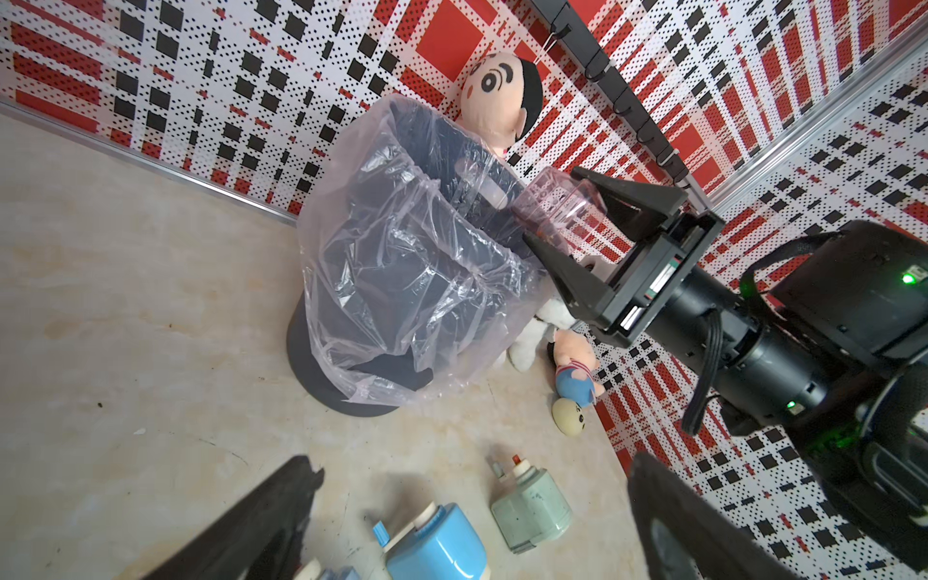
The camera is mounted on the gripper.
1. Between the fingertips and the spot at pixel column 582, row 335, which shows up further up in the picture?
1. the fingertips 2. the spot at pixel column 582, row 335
2
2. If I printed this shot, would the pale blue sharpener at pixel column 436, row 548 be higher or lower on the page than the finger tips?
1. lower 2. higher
1
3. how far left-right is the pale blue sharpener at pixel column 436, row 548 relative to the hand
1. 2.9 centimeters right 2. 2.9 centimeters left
2
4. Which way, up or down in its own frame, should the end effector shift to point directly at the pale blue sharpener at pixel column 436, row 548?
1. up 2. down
2
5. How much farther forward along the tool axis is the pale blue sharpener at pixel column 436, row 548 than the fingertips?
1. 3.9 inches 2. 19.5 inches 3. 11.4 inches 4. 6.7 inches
1
